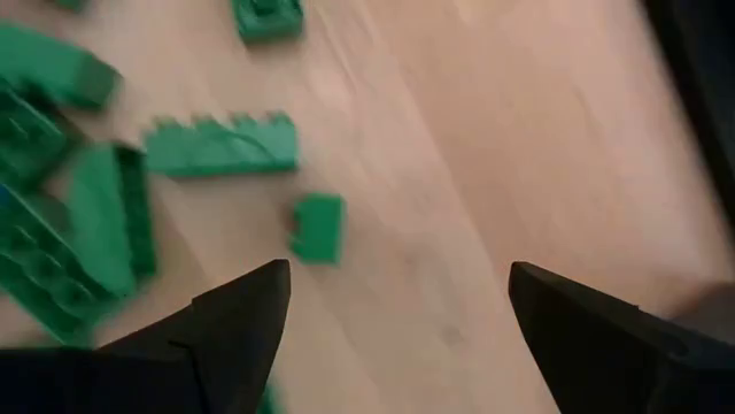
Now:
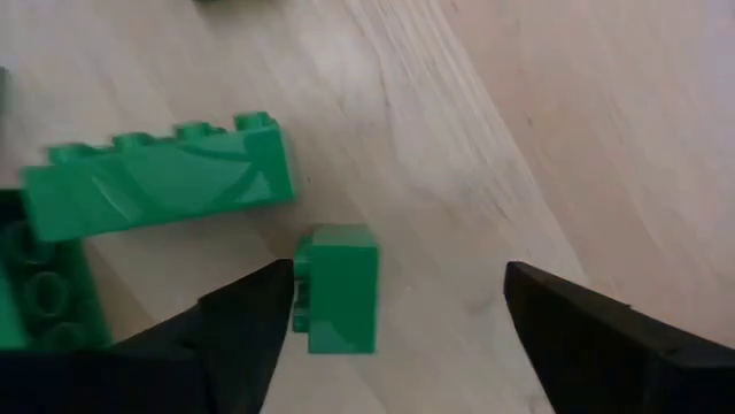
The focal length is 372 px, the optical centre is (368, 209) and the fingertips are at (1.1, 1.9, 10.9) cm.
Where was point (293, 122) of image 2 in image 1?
[300, 125]
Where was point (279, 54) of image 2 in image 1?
[292, 83]
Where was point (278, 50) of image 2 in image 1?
[292, 79]
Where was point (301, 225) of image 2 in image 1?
[296, 194]
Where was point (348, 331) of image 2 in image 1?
[321, 247]
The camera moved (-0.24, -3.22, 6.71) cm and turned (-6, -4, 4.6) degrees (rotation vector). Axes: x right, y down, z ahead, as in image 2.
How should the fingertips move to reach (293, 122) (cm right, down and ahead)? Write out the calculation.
In image 1: (300, 125)
Lens distortion: small
With the camera's turn undone = (300, 125) rotated by (6, 4, -4.6) degrees = (317, 89)
Shift in y = 89 − 122 = -33 px
Pixels from centre = 89 − 209 = -120 px
Depth = (focal length × move down − pixels from centre × move ahead) / shift = (372 × (-3.22) − (-120) × 6.71) / (-33) = (-1197.84 − (-805.2)) / (-33) = -392.64 / (-33) = 11.9 cm
Right of the camera = (x − centre x) × depth / focal length = (293 − 368) × 11.9 / 372 = -2.4 cm
Down from the camera = (y − centre y) × depth / focal length = (122 − 209) × 11.9 / 372 = -2.8 cm
From the fingertips = (right, down, depth) − fingertips = (-2.4, -2.8, 11.9) − (1.1, 1.9, 10.9) = (-3.5, -4.7, 1.0) cm
Between the fingers? no
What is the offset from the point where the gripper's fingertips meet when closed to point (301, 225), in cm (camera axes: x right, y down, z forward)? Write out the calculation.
In image 1: (296, 194)
Lens distortion: small
With the camera's turn undone = (296, 194) rotated by (6, 4, -4.6) degrees = (320, 160)
Shift in y = 160 − 225 = -65 px
Pixels from centre = 160 − 209 = -49 px
Depth = (focal length × move down − pixels from centre × move ahead) / shift = (372 × (-3.22) − (-49) × 6.71) / (-65) = (-1197.84 − (-328.79)) / (-65) = -869.05 / (-65) = 13.4 cm
Right of the camera = (x − centre x) × depth / focal length = (301 − 368) × 13.4 / 372 = -2.4 cm
Down from the camera = (y − centre y) × depth / focal length = (225 − 209) × 13.4 / 372 = 0.6 cm
From the fingertips = (right, down, depth) − fingertips = (-2.4, 0.6, 13.4) − (1.1, 1.9, 10.9) = (-3.5, -1.3, 2.5) cm
Between the fingers? no
